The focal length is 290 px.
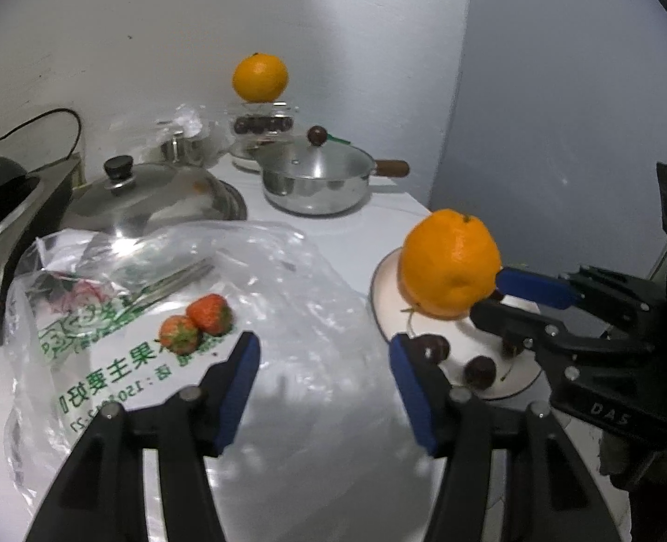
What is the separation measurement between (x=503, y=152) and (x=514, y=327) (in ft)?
1.448

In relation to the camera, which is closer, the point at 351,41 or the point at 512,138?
the point at 512,138

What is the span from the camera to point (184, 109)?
15.15 inches

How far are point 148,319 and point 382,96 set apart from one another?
2.293 feet

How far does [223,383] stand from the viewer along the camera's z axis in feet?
0.269

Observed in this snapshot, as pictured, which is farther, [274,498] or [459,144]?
[459,144]

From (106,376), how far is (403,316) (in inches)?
10.67

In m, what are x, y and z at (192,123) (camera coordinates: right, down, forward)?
(-0.236, -0.249, 0.392)

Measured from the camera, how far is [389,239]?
0.362 m

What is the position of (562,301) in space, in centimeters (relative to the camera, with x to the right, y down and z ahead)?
(14.3, 1.9, 13.5)

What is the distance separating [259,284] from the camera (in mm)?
218

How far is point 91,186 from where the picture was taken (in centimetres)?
27.5

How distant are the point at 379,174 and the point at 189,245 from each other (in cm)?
30.9

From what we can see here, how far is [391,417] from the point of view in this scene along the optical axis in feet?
0.624

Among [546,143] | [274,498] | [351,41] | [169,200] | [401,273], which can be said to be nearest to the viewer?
[274,498]

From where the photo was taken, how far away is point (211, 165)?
0.497m

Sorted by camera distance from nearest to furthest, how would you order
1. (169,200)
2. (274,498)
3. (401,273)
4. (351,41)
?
(274,498) < (401,273) < (169,200) < (351,41)

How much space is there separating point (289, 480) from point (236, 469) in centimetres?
3.5

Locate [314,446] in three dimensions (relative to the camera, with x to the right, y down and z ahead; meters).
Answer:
(-0.012, 0.119, 0.169)

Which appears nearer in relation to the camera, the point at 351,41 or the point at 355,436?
the point at 355,436

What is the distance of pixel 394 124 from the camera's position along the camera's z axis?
27.17 inches

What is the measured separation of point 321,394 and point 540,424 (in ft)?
0.531

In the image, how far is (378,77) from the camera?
1.917ft
